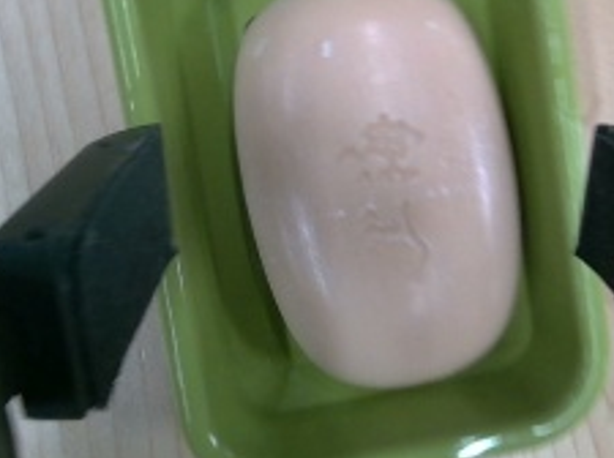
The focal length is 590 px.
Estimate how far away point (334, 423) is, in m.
0.131
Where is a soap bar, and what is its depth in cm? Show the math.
Location: (377, 175)
Edge pixels: (246, 204), (508, 152)
Apparent size = sqrt((508 - 246)**2 + (204 - 152)**2) = 267 px
Physical size ~ 5.5 cm
Depth = focal length * physical size / apparent size = 590 * 5.5 / 267 = 12.2 cm
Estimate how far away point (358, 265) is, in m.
0.118
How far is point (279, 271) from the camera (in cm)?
12.1
